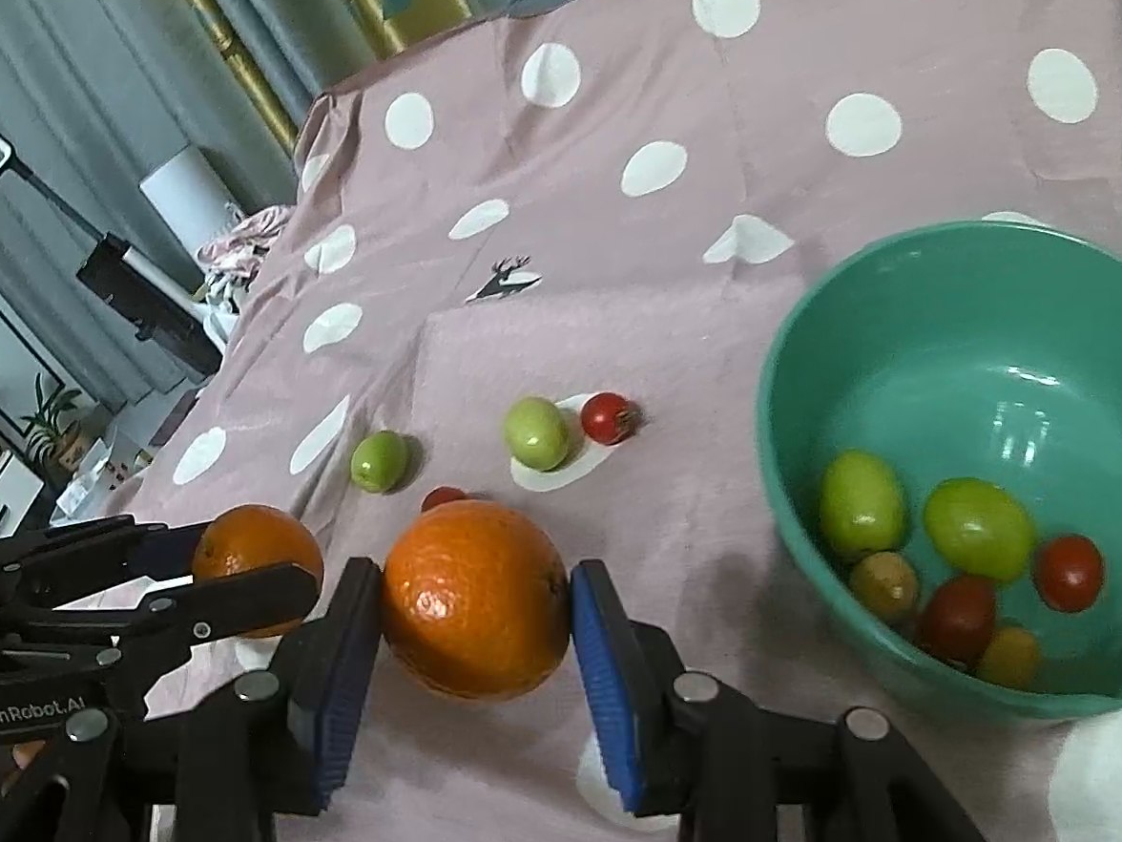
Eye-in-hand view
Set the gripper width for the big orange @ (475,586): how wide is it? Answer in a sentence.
The true width of the big orange @ (475,586) is 1.4 inches.

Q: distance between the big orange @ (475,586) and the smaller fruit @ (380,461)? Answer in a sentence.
The real-world distance between the big orange @ (475,586) and the smaller fruit @ (380,461) is approximately 10.2 inches.

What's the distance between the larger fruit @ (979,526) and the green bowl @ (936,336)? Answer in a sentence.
As the crow flies, the larger fruit @ (979,526) to the green bowl @ (936,336) is 4.1 inches.

